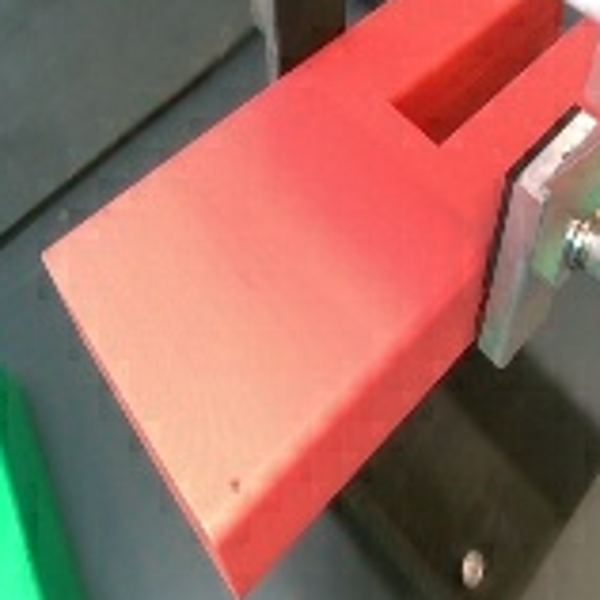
> distance camera the spot at (332,522)
Measure in inches.
Somewhere near 11.7 inches.
> distance camera the spot at (309,112)
Measure in inches.
Somewhere near 5.9 inches.
> distance camera the spot at (32,28)
Measure in inches.
Somewhere near 15.2 inches.
> distance camera the spot at (225,381)
Measure in inches.
Somewhere near 4.5 inches.
> distance camera the spot at (172,518)
Measure in inches.
Somewhere near 12.1 inches.
> distance camera the spot at (594,442)
Measure in inches.
Somewhere near 10.3 inches.
> Please report the distance between the lens and the spot at (32,560). Measure in inches.
I'd estimate 10.2 inches.
